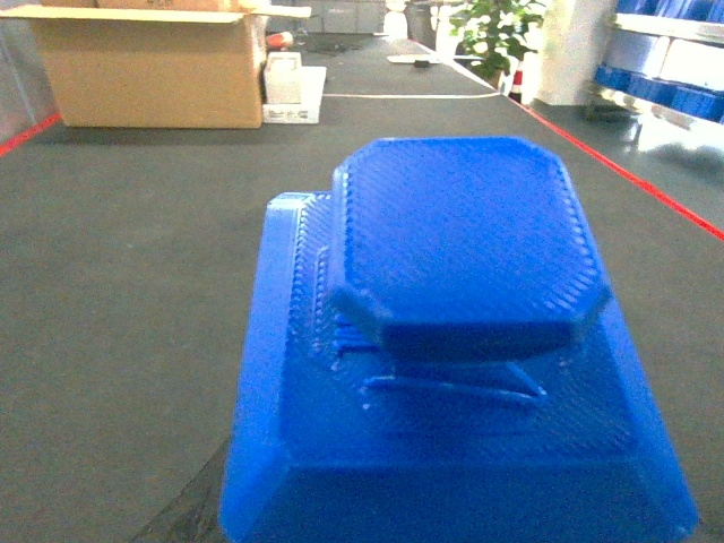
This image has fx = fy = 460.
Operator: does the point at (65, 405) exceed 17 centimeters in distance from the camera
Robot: Yes.
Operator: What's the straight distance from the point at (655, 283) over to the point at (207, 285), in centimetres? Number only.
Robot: 59.4
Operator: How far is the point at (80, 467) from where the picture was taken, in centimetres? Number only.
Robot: 36.9
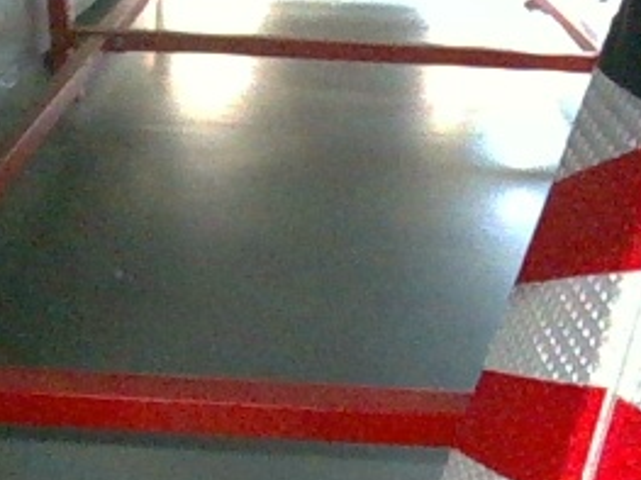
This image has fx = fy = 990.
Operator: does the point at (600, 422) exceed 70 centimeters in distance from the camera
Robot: No.
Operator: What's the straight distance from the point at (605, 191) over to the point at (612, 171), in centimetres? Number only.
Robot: 1.1
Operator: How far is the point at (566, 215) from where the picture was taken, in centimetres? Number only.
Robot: 54.5
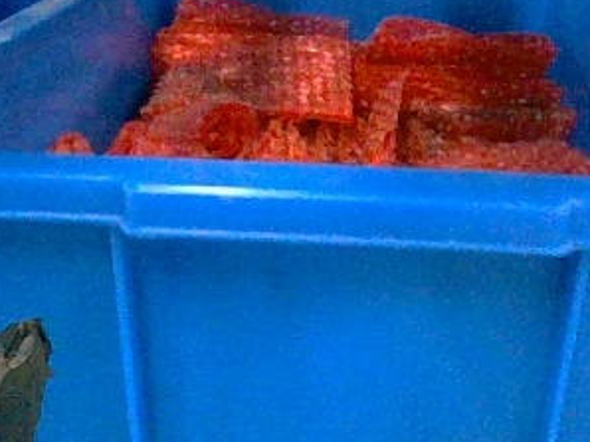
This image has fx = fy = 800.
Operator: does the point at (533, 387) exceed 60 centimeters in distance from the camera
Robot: No.
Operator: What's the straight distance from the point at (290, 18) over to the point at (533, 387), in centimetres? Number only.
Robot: 43.4
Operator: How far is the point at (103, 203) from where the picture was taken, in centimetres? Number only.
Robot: 22.8
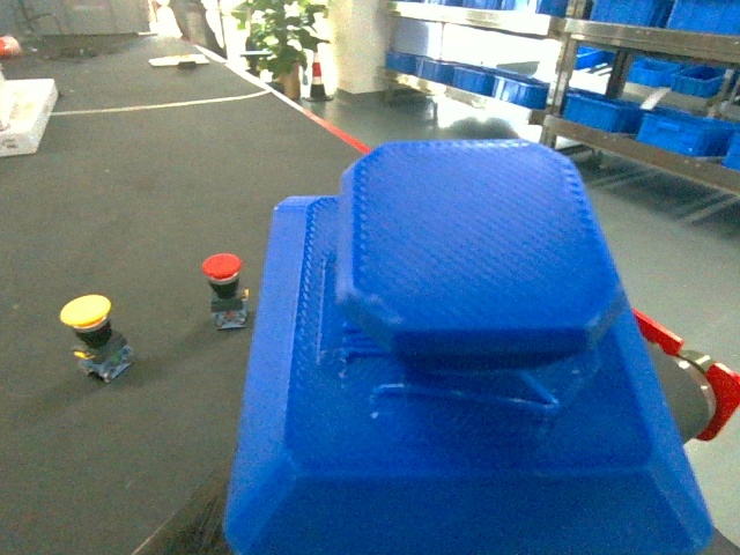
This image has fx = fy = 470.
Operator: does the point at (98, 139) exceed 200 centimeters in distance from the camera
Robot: No.
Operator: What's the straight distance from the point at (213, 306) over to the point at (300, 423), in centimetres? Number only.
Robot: 46.4
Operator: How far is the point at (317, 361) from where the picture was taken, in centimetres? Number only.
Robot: 6.6
